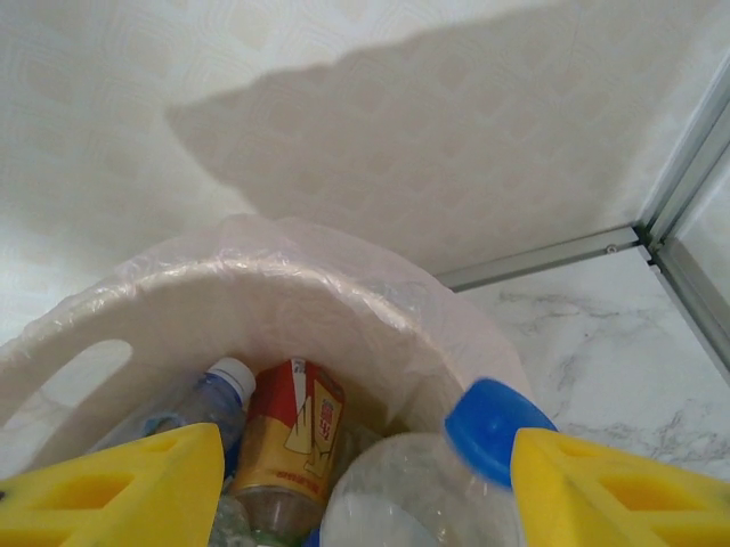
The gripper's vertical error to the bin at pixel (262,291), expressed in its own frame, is 3.4 centimetres down.
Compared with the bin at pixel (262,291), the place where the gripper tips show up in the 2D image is lower.
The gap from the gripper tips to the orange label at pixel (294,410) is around 19.4 centimetres.
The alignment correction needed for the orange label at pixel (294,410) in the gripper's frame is 4.5 centimetres to the left and 11.9 centimetres down.
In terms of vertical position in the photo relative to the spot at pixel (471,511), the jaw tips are further up.
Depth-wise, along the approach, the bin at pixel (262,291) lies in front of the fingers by 14.2 centimetres.
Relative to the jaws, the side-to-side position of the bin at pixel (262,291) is 5.6 centimetres to the left.
